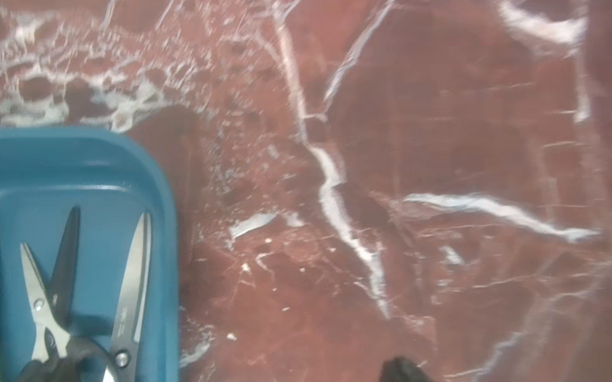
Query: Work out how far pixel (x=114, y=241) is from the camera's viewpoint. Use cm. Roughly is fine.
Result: 23 centimetres
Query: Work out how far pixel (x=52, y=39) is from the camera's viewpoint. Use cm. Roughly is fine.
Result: 24 centimetres
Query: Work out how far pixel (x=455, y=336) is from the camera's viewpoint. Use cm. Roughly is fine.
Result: 27 centimetres
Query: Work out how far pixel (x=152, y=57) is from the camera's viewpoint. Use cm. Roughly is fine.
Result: 26 centimetres
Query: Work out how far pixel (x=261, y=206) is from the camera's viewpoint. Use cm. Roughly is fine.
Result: 26 centimetres
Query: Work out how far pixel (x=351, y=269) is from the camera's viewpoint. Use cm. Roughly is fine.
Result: 26 centimetres
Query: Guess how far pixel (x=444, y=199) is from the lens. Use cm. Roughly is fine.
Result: 29 centimetres
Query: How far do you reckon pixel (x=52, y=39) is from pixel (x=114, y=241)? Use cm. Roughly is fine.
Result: 15 centimetres
